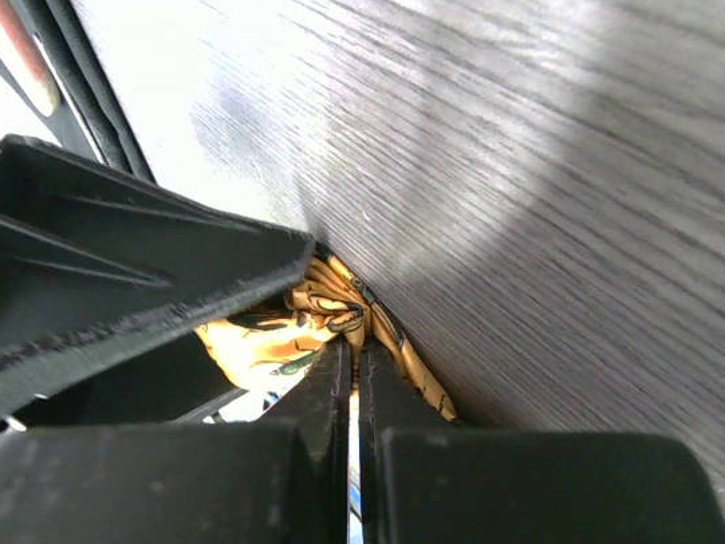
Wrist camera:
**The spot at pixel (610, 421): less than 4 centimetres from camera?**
No

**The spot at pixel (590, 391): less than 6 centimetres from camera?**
No

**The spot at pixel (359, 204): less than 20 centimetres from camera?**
Yes

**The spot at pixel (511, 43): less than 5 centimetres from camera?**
No

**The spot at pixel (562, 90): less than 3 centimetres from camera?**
No

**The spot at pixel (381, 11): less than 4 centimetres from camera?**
No

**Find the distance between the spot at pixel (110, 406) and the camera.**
15.8 centimetres

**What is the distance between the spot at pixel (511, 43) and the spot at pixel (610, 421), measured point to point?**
6.2 centimetres

